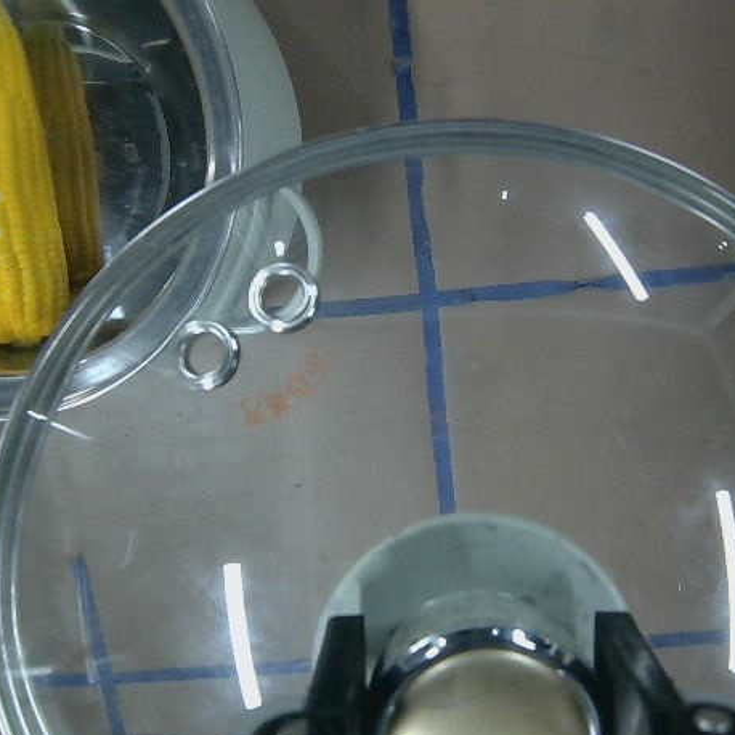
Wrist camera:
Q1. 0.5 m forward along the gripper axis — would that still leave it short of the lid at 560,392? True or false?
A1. false

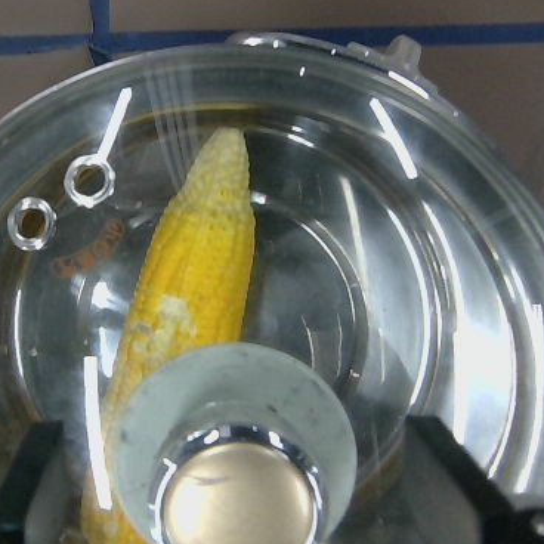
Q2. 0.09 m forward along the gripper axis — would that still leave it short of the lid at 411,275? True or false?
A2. true

